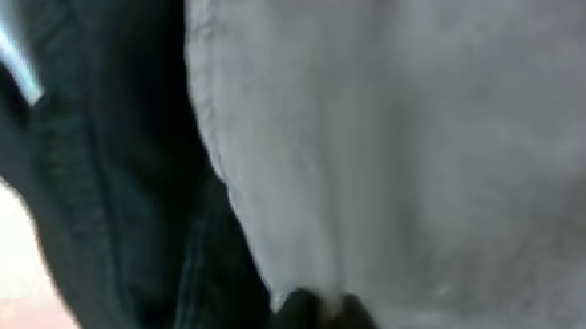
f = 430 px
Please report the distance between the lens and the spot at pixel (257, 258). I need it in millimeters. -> 110 millimeters
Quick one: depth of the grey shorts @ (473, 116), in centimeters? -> 12.1 centimeters
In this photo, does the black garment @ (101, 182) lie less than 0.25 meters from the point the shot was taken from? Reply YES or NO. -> YES
